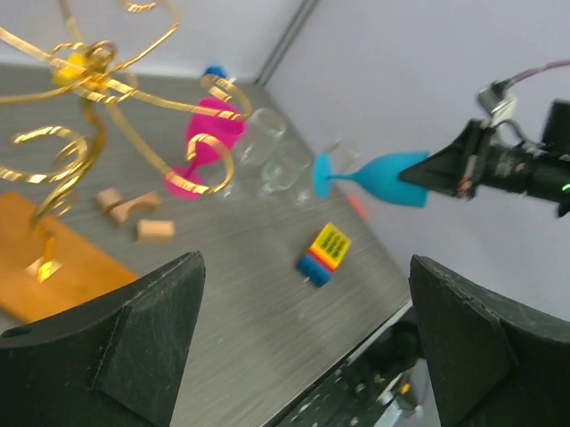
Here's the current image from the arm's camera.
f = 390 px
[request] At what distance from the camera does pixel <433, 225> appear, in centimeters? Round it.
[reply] 88 centimeters
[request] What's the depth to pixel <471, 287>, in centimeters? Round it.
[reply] 10 centimeters
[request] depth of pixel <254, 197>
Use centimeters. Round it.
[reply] 79 centimeters
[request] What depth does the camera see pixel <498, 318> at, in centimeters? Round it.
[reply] 8 centimeters
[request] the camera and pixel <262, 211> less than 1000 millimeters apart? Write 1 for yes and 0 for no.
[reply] 1
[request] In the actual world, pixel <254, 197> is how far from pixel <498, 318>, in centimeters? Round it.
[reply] 72 centimeters
